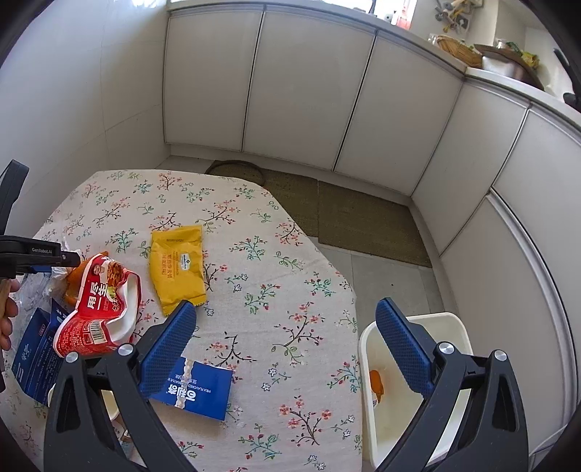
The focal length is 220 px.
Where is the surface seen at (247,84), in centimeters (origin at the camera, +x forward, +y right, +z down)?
(68.9, -14.5, -58.8)

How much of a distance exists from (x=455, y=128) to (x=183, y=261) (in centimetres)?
98.4

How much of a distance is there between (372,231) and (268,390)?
0.75m

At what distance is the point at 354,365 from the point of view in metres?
0.23

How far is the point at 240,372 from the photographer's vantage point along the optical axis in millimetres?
202

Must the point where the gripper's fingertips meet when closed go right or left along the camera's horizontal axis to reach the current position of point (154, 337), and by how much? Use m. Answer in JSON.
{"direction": "left", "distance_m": 0.054}

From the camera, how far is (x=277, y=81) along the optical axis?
0.67 m

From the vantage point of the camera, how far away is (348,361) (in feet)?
0.75

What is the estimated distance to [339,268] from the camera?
67.4 centimetres

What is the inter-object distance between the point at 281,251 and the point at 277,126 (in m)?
0.67

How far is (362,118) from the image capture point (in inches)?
28.95

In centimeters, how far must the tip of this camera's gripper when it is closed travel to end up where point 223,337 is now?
13.9

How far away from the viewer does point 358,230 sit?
814mm

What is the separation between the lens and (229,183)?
0.41 metres

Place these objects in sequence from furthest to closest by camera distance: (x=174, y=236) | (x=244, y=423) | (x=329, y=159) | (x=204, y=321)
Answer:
(x=329, y=159), (x=174, y=236), (x=204, y=321), (x=244, y=423)

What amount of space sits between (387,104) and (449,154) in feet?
1.02

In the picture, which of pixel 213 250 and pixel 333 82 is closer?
pixel 213 250

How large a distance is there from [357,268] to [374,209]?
37.6cm

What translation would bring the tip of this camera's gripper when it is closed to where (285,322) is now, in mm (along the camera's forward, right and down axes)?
(124, -1, 61)

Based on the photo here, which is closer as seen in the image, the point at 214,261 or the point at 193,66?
the point at 214,261

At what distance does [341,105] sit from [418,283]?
0.71m

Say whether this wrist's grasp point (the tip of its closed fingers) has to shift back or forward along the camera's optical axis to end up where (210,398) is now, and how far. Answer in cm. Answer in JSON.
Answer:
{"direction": "forward", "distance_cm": 3.4}

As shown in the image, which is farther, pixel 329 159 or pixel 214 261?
pixel 329 159

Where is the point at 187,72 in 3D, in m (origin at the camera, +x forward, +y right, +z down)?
(0.646, -0.394, -0.676)

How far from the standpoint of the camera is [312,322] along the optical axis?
25.9 centimetres

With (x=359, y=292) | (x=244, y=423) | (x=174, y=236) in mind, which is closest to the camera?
(x=244, y=423)

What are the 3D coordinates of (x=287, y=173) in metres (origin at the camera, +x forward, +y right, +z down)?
(0.974, 0.008, -0.299)
